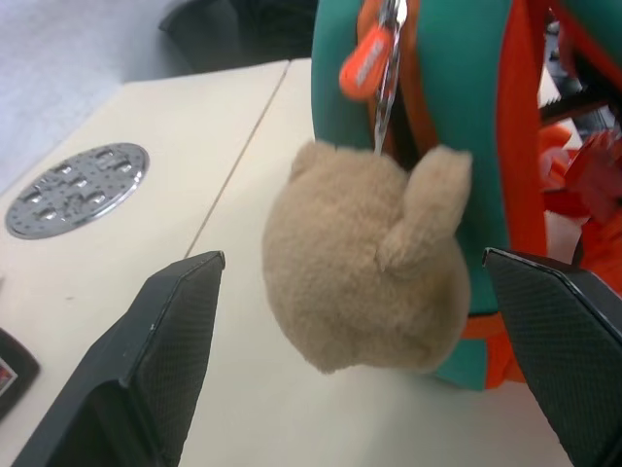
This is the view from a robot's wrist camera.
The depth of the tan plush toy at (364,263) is 0.109 metres.
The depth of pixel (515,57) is 0.096 metres.
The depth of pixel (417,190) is 0.104 metres.
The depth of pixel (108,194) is 0.477 metres.
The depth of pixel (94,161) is 0.540 metres.
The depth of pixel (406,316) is 0.102 metres.
